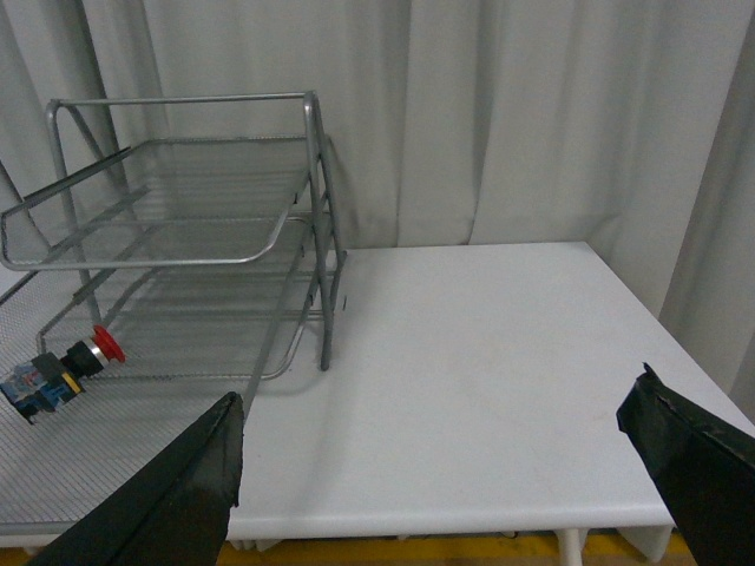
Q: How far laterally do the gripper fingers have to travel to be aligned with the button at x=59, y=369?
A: Left by 248 mm
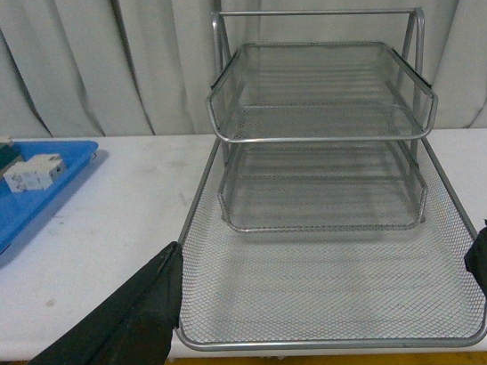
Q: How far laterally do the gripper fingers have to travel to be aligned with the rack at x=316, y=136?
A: Right by 25 mm
